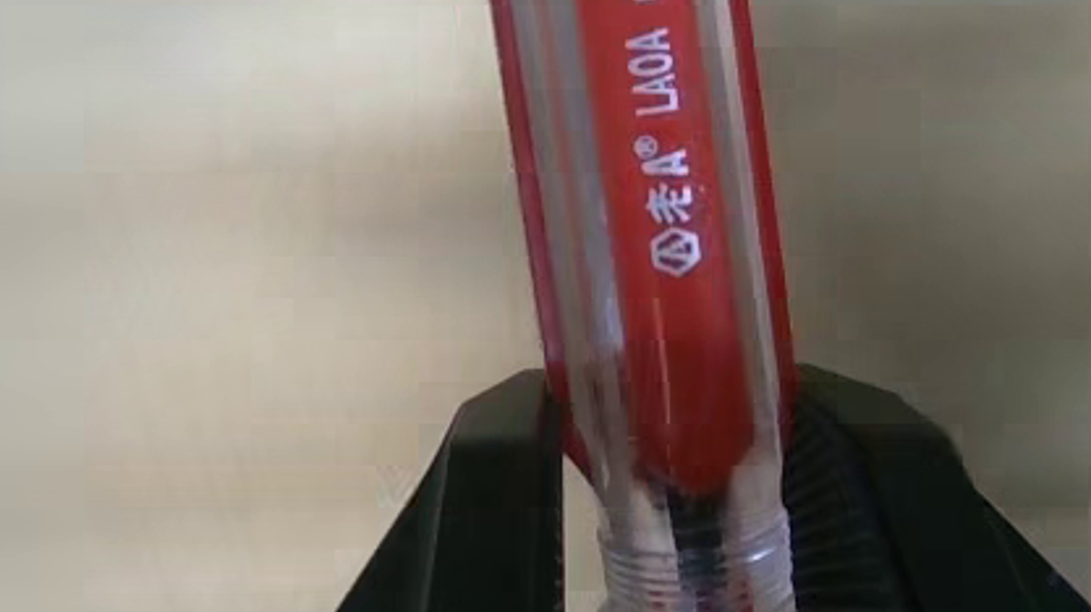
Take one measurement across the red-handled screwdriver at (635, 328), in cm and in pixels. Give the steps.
True size ≈ 2.1 cm
Opposite edges: (546, 341), (787, 307)
Size in pixels = √((787 - 546)² + (341 - 307)²) = 243 px
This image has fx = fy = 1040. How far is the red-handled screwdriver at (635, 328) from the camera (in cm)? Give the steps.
Depth = focal length × true size / size in pixels = 1040 × 2.1 / 243 = 9.0 cm
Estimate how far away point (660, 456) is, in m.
0.090
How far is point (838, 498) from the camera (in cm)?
7.6
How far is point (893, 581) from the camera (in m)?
0.065
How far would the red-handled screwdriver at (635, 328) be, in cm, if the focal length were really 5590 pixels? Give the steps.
Depth = focal length × true size / size in pixels = 5590 × 2.1 / 243 = 48.3 cm
